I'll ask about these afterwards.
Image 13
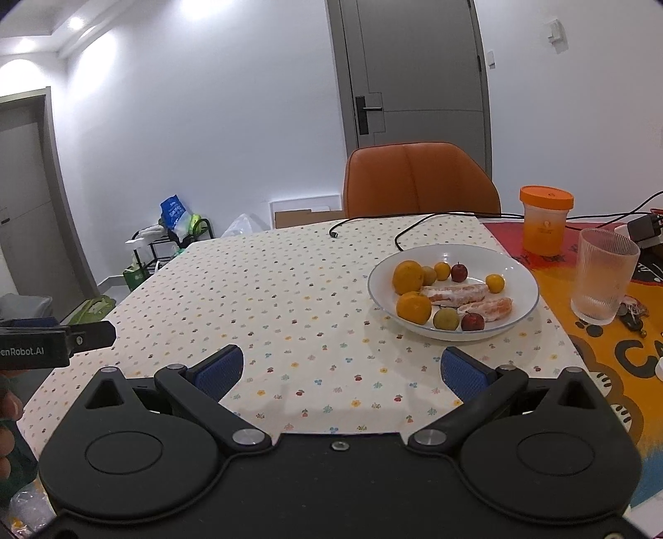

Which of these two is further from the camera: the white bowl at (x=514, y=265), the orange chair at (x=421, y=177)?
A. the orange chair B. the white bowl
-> A
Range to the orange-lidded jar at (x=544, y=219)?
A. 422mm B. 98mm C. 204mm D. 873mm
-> A
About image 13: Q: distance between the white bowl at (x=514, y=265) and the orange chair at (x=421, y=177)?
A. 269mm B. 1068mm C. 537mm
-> C
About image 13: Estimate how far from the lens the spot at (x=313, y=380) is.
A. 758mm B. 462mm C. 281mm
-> C
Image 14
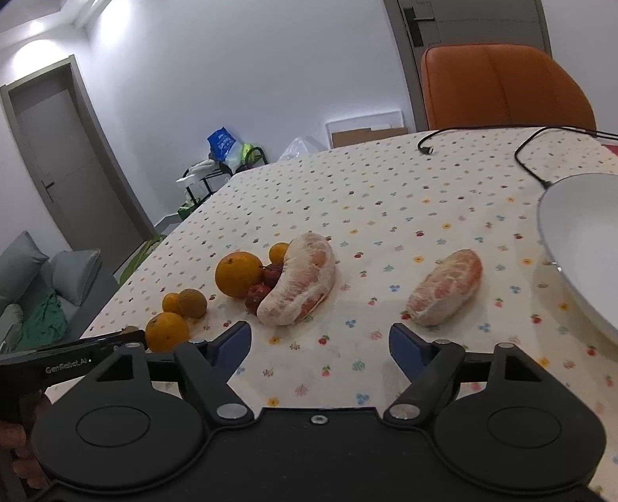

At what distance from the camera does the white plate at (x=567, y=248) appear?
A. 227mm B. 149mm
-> B
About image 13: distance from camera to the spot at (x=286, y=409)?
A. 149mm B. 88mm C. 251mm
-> C
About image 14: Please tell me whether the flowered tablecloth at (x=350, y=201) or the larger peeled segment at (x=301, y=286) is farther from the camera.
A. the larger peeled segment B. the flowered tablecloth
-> B
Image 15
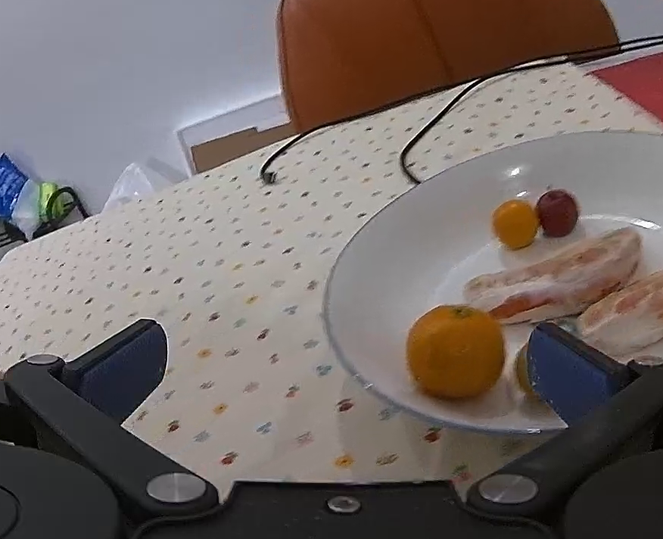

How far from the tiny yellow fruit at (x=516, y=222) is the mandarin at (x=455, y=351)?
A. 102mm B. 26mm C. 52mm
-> A
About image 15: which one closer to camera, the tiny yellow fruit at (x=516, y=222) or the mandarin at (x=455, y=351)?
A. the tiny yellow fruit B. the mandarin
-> B
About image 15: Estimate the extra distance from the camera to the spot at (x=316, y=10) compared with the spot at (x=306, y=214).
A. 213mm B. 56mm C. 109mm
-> A
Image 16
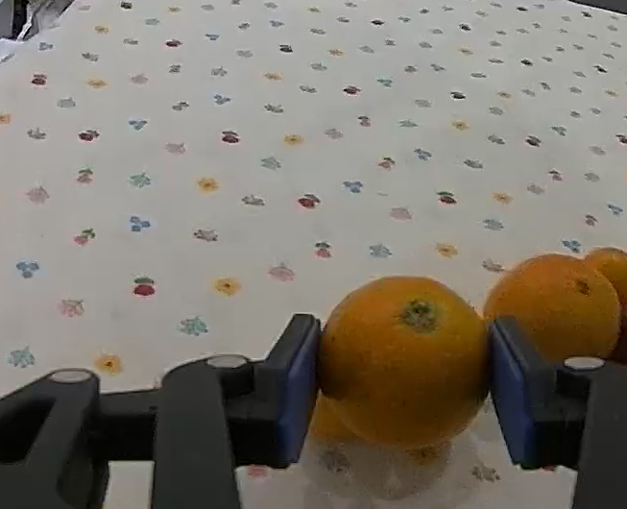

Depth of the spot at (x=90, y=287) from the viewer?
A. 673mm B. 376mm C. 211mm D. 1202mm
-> C
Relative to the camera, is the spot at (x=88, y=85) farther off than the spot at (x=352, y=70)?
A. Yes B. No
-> B
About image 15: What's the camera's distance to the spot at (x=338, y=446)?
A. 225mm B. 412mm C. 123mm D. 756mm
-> A
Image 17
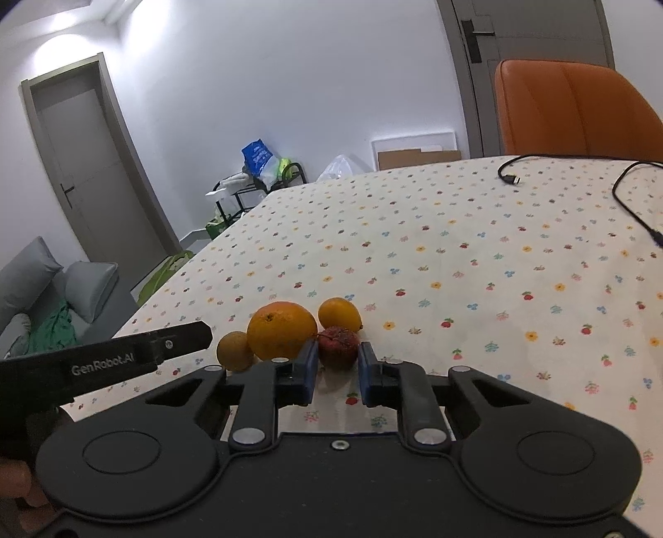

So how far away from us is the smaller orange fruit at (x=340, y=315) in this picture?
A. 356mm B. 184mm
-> B
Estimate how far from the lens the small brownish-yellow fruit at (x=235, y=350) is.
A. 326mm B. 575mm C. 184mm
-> C
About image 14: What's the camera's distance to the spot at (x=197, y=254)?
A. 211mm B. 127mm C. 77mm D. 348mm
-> D
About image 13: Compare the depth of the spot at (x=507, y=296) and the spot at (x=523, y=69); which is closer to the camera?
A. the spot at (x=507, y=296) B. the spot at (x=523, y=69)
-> A
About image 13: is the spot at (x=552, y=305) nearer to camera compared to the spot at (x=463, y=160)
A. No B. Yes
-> B
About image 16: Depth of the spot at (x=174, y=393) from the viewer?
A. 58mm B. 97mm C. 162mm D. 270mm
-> B
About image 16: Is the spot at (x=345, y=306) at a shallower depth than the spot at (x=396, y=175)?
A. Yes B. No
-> A
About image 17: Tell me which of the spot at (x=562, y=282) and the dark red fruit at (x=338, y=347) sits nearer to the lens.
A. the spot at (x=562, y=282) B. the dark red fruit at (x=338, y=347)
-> B
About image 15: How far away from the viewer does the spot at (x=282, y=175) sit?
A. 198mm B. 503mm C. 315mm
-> B
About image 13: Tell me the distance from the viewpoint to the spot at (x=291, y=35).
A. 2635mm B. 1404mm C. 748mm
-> B
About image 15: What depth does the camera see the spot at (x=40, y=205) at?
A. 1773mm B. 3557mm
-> A
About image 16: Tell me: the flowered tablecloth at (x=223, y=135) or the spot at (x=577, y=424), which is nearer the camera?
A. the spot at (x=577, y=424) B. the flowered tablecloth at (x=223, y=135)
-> A
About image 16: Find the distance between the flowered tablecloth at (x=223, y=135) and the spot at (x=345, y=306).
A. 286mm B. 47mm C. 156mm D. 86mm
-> C
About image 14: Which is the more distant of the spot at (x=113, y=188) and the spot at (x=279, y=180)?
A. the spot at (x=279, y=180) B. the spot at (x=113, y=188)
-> B
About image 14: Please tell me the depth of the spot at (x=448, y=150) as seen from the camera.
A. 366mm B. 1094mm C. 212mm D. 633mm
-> A
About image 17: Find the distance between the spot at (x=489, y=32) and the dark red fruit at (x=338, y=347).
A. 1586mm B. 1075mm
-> A
